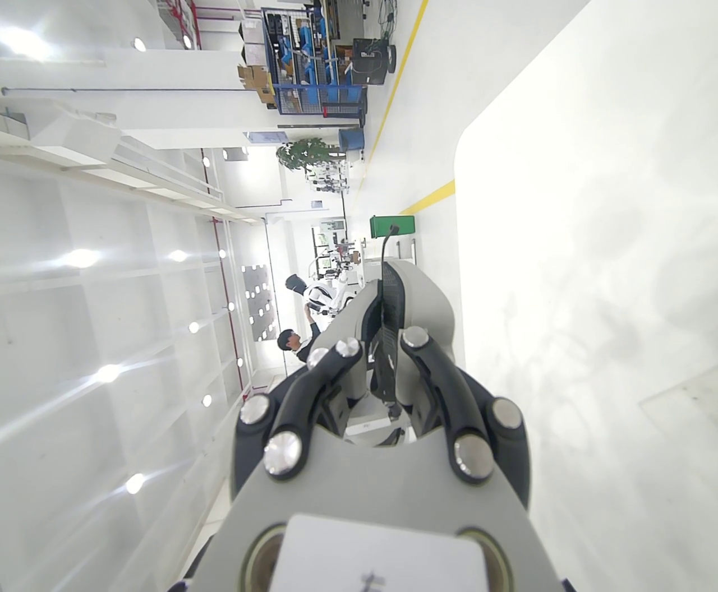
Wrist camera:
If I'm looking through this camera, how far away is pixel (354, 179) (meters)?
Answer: Somewhere near 6.022 m.
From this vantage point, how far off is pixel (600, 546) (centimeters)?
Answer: I'd say 24.1 cm.
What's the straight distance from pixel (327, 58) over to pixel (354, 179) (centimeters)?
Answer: About 245.1 cm, straight-line.
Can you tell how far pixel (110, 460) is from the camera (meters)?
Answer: Looks like 3.824 m.
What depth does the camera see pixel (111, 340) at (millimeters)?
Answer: Pixel (111, 340) sits about 4099 mm away.
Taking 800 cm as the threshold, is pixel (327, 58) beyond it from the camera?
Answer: nope
